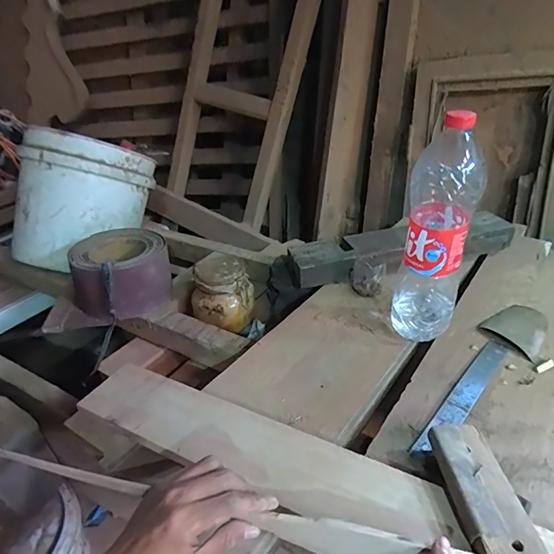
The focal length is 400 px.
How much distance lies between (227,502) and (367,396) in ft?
0.817

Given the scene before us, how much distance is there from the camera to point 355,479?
402 mm

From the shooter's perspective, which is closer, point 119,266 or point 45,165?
point 119,266

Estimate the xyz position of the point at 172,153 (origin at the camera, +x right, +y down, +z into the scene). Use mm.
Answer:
(-353, -416, 1367)

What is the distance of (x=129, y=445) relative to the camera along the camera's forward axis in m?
0.643

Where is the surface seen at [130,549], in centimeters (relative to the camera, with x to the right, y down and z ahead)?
(-11.3, 21.1, 31.2)

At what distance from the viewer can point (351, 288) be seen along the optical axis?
2.342ft

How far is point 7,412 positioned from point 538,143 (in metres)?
1.174

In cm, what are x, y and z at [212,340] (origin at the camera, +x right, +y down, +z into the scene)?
(-10.8, 10.7, 68.2)

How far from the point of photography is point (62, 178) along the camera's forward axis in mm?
845

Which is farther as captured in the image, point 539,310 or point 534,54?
point 534,54

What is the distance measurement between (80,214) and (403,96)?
0.801m

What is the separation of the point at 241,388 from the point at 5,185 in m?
1.131

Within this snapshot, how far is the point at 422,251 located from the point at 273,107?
766 millimetres

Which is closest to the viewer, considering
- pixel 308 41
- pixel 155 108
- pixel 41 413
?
pixel 41 413

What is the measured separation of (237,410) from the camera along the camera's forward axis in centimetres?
47.7

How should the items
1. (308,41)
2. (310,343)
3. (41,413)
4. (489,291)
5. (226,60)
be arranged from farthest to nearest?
(226,60), (308,41), (41,413), (489,291), (310,343)

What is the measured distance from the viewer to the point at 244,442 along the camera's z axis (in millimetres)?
448

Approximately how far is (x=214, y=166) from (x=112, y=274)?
0.921 meters

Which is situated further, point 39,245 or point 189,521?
point 39,245

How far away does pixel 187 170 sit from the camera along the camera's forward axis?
144.9cm

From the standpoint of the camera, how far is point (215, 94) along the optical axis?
4.298 feet

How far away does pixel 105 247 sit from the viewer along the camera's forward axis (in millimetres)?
795
